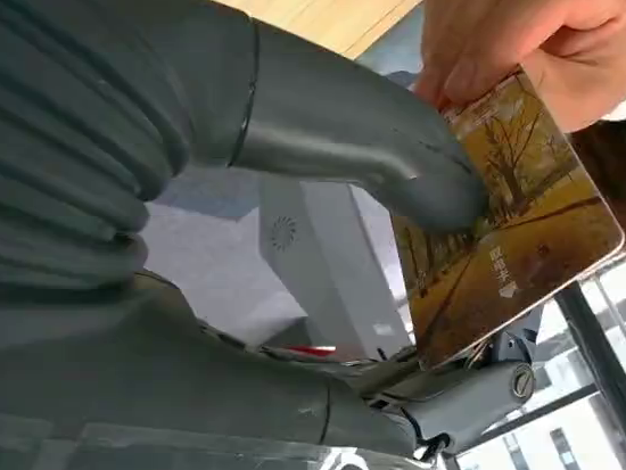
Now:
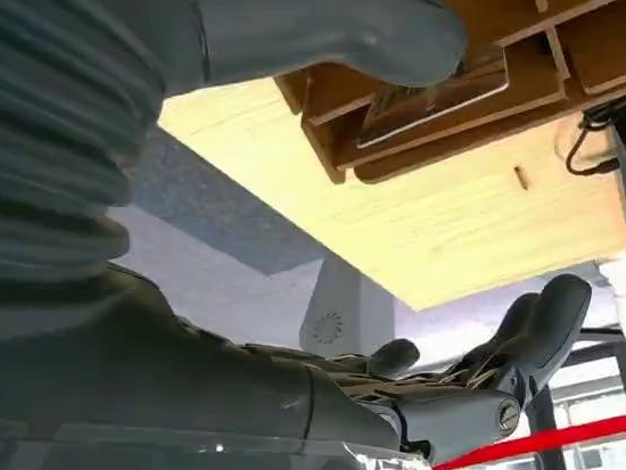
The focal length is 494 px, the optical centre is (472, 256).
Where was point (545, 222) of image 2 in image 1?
out of view
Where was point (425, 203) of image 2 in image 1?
out of view
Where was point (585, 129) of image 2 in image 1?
out of view
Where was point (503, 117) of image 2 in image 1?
out of view
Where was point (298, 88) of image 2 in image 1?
out of view
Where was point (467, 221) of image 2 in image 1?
out of view
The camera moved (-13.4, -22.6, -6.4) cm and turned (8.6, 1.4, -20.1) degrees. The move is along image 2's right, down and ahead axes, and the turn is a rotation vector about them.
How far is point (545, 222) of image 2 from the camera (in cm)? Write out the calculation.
Same point in image 1: out of view, so can't triangulate
Depth: about 54.9 cm
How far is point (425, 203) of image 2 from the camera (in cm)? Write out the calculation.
Same point in image 1: out of view, so can't triangulate
Depth: about 48.0 cm
